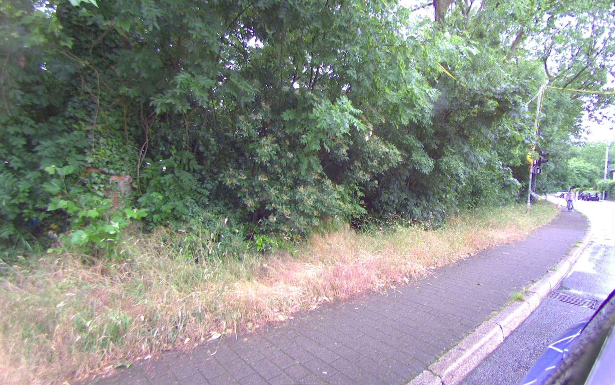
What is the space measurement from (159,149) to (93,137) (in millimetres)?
768

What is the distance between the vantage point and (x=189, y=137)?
4.50 m

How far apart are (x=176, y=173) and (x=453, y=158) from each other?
5491 millimetres

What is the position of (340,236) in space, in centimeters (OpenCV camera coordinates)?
(76, 93, 645)

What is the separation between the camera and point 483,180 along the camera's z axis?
37.6 ft

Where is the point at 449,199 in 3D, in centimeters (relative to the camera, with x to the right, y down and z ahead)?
(474, 34, 1030)

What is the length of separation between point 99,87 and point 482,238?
7.94 meters

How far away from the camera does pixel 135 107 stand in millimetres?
4314

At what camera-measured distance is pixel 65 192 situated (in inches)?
135

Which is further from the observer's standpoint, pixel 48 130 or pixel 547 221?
pixel 547 221

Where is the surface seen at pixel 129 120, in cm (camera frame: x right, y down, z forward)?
(-228, -87, 418)

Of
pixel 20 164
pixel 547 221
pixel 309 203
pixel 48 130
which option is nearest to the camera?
pixel 20 164

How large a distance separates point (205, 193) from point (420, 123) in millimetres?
4891

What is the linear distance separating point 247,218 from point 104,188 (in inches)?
111

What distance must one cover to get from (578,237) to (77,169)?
1236 cm

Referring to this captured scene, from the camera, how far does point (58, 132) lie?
149 inches

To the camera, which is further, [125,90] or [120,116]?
[120,116]

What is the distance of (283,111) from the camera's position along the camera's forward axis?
4383 mm

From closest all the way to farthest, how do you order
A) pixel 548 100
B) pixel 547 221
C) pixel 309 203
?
pixel 309 203
pixel 547 221
pixel 548 100

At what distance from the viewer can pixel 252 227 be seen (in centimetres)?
524

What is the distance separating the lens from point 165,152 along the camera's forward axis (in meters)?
4.31

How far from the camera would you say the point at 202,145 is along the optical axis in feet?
14.9

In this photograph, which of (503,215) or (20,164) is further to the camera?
(503,215)
